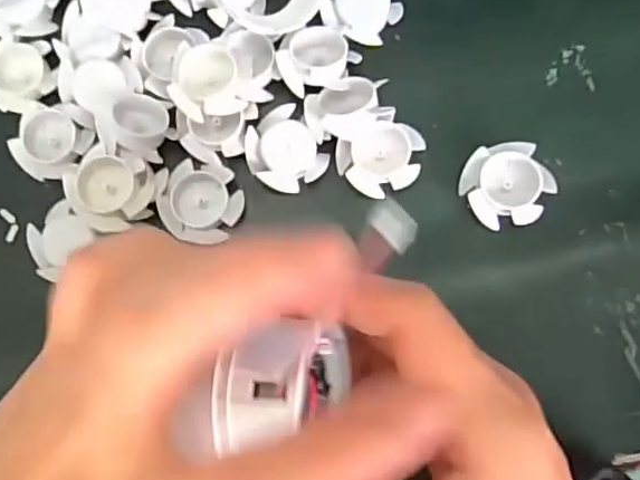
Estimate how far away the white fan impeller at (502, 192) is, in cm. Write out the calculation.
Edge pixels: (458, 186), (557, 186)
Real size: about 4.8 cm
Size in the image = 557 - 458 = 99 px
Focal length: about 620 px
Distance from the camera = focal length * real size / size in the image = 620 * 4.8 / 99 = 30.1 cm
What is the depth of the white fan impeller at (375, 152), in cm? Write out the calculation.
Edge pixels: (336, 146), (425, 146)
Real size: about 4.4 cm
Size in the image = 425 - 336 = 89 px
Distance from the camera = focal length * real size / size in the image = 620 * 4.4 / 89 = 30.7 cm
